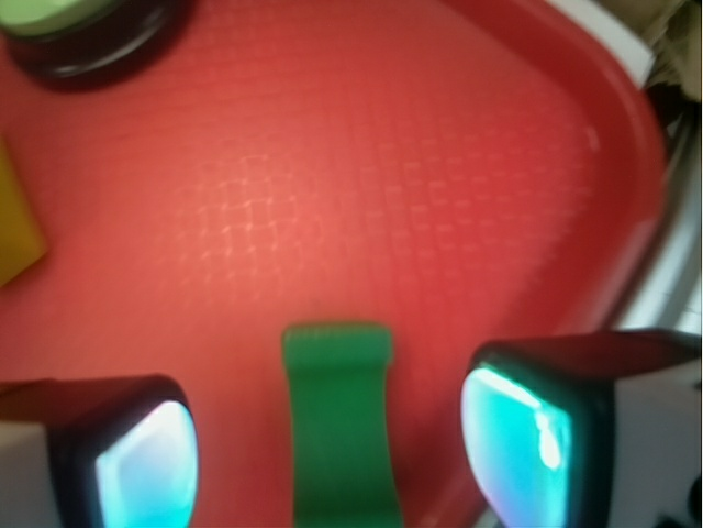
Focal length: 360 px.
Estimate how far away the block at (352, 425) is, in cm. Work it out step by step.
True size ≈ 2.8 cm
Edge pixels: (292, 429), (387, 424)
Size in the image = √((387 − 292)² + (429 − 424)²) = 95 px
Depth = focal length × true size ÷ size in the image = 360 × 2.8 ÷ 95 = 10.6 cm
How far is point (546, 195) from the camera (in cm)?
13.4
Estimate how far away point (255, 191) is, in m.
0.13
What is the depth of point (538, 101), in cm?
13.8
